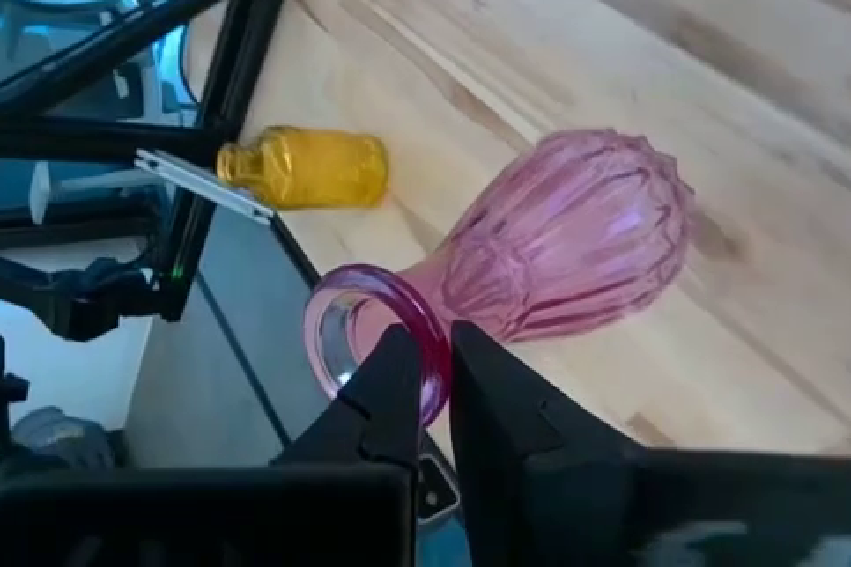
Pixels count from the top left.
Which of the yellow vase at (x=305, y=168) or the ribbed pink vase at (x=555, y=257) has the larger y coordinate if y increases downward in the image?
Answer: the ribbed pink vase
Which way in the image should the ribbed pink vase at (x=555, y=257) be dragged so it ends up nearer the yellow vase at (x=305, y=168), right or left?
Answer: left
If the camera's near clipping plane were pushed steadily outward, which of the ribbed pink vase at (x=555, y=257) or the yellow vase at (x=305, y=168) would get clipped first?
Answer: the ribbed pink vase
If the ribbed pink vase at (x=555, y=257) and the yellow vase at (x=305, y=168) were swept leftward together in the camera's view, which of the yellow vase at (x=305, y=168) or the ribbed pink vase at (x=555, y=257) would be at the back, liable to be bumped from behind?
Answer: the ribbed pink vase
